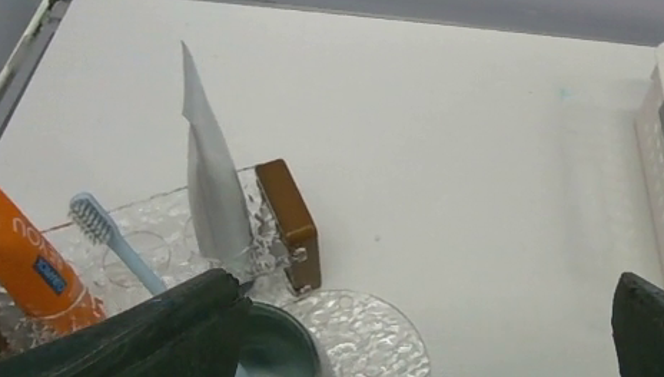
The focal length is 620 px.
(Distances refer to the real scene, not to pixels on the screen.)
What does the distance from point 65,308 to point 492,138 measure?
0.328 meters

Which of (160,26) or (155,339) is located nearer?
(155,339)

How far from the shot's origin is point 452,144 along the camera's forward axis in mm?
501

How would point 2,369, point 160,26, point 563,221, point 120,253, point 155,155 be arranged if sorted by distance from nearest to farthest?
point 2,369 → point 120,253 → point 563,221 → point 155,155 → point 160,26

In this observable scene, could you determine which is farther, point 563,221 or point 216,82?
point 216,82

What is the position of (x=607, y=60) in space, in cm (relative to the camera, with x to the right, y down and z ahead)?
(26.0, -12.2, 55.6)

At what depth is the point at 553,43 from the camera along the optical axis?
56.8 cm

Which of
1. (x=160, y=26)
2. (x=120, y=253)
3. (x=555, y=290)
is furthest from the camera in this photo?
(x=160, y=26)

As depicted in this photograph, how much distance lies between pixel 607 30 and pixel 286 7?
317mm

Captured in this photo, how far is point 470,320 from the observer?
0.412m

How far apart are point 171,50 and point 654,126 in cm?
40.8

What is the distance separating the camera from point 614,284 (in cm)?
42.2

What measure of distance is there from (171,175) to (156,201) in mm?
99

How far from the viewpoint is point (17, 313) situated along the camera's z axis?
0.358 m

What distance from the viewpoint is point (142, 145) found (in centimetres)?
50.8

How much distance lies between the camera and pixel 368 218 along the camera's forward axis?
0.462 meters

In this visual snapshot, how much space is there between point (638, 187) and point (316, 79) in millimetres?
285

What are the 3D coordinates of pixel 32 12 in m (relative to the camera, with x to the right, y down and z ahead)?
(-0.274, -0.163, 0.640)

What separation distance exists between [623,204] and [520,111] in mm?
120

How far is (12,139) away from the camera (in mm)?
513

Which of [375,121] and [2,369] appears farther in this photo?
[375,121]

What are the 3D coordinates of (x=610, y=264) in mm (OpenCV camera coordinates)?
(206, 56, 431)

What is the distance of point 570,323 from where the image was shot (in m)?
0.406
